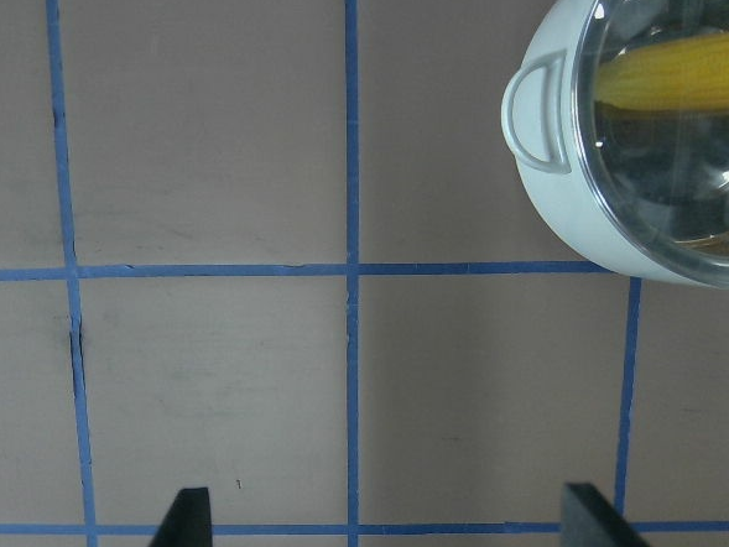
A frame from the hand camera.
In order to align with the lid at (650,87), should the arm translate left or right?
It's right for the lid at (650,87).
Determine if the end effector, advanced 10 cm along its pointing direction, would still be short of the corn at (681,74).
yes
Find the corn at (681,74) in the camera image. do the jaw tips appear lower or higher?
In the camera image, the jaw tips appear lower than the corn at (681,74).
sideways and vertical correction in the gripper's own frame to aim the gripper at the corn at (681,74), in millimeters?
You'd move 214 mm to the right and 177 mm up.
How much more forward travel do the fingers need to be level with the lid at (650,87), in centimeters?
23.7 cm forward.
